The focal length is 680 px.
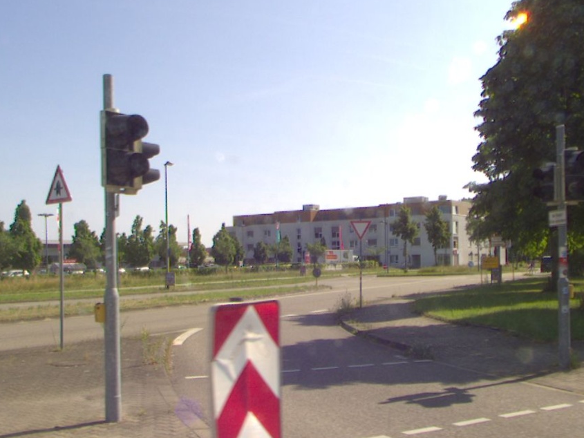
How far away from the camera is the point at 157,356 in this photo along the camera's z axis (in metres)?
11.9

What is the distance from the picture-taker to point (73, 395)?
348 inches

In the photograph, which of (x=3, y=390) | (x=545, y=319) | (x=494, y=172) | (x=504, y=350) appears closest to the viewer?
(x=3, y=390)

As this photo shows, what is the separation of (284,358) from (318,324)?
668 inches

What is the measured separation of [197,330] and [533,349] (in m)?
9.07

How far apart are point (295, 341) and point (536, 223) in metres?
6.71

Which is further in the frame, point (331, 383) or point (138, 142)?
point (331, 383)

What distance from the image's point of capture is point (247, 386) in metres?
9.41

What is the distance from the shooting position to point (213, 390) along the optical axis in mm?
9037

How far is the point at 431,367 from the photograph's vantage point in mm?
11085

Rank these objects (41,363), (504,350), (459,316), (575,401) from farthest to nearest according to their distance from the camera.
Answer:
1. (459,316)
2. (504,350)
3. (41,363)
4. (575,401)

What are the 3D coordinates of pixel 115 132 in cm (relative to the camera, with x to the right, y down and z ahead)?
(-179, -84, 693)

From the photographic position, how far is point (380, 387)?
922 centimetres

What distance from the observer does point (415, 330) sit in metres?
16.2

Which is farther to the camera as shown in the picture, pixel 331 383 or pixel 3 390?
pixel 331 383

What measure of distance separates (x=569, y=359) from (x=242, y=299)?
22.8 m

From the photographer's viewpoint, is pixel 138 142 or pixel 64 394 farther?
pixel 64 394

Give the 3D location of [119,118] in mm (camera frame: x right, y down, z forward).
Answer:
(-1731, -961, 6906)

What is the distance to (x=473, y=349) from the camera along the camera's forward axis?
41.9 ft

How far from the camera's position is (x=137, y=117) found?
6978 millimetres

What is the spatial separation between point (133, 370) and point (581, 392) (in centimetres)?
644

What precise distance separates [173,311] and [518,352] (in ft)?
51.5

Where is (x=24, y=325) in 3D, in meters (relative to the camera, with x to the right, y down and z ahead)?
(-8.03, 3.06, 20.20)
